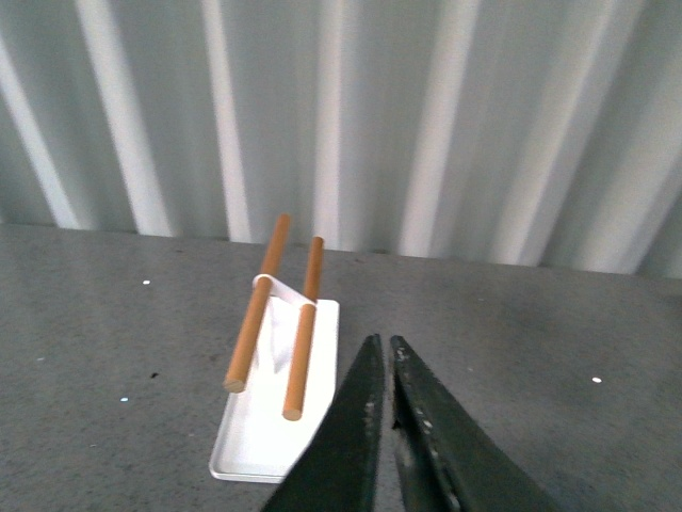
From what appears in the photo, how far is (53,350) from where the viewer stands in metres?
0.486

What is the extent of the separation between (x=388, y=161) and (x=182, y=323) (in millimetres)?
364

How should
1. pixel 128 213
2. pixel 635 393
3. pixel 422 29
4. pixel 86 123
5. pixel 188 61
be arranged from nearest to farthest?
pixel 635 393 < pixel 422 29 < pixel 188 61 < pixel 86 123 < pixel 128 213

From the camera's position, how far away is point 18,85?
563mm

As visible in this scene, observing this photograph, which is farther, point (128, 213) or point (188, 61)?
point (128, 213)

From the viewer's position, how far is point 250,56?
54.1 centimetres

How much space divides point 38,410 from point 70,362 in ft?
0.212

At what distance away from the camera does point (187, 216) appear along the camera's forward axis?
0.707 metres

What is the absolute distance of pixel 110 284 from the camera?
0.596 meters

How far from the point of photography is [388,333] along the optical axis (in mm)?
540

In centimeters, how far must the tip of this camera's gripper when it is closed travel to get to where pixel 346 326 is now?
44.8

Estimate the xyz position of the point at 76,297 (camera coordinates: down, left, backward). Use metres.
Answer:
(0.047, 0.356, -0.568)

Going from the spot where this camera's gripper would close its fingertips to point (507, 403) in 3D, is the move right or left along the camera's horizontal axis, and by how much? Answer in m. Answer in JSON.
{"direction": "right", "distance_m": 0.171}

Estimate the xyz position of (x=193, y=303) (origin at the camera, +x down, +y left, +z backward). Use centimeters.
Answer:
(5.5, 19.7, -56.8)

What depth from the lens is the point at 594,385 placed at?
1.595 feet

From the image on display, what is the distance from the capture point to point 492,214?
2.236ft

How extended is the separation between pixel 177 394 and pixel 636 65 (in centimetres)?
67.8

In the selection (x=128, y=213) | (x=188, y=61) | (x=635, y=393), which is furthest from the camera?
(x=128, y=213)

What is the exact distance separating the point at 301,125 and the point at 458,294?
1.096 feet

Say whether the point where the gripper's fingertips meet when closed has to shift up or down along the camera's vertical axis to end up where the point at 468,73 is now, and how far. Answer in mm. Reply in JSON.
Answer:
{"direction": "up", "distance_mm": 258}

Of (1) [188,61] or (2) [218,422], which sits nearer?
(2) [218,422]

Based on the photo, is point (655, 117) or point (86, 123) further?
point (86, 123)

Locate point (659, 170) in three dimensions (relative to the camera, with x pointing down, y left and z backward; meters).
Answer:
(-0.128, -0.442, -0.584)

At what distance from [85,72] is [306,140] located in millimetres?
313

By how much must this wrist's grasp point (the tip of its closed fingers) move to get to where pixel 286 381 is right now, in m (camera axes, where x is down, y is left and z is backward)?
(0.108, 0.068, -0.362)

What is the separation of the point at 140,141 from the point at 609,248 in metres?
0.730

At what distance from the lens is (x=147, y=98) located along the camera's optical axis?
1.904 feet
